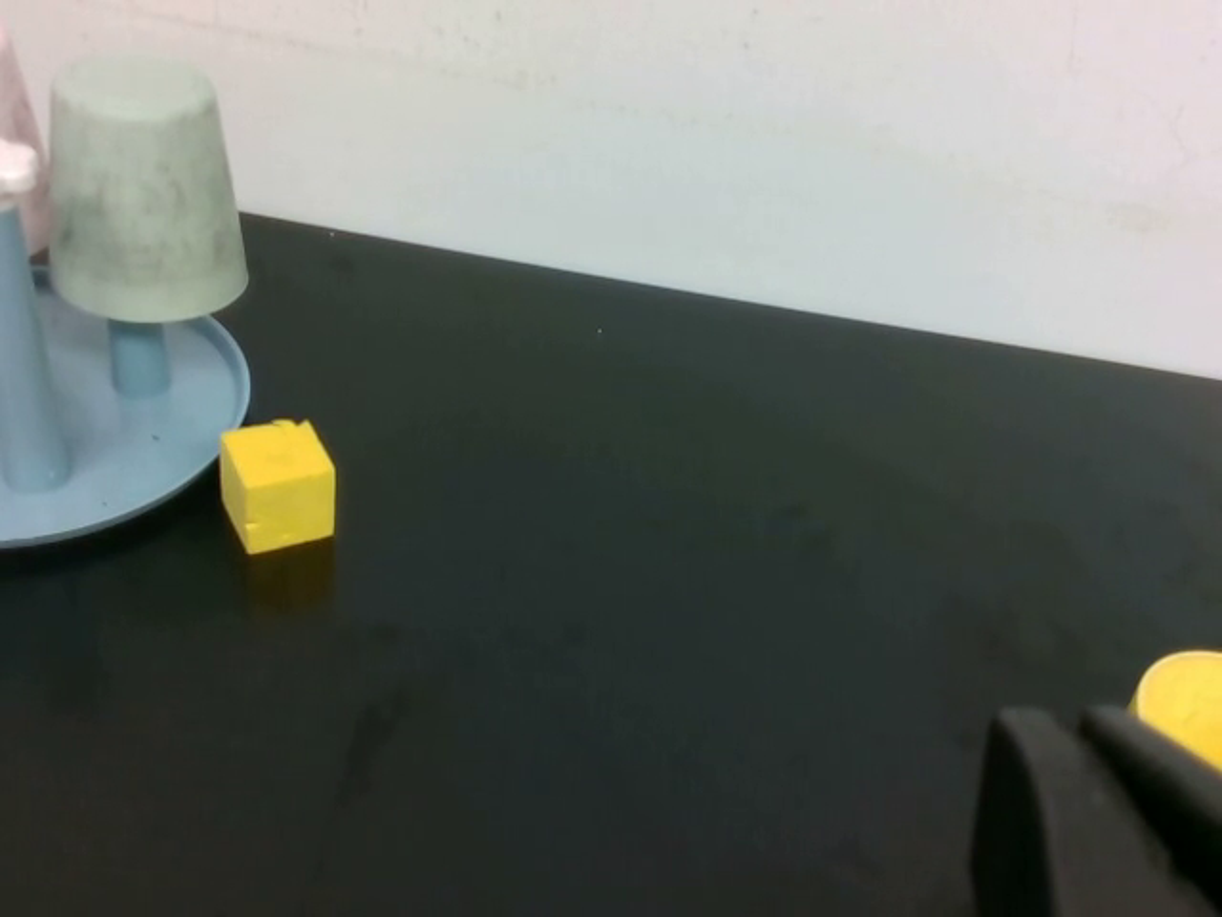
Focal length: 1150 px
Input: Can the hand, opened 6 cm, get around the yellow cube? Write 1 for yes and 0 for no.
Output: 1
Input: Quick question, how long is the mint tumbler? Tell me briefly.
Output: Approximately 8.3 cm.
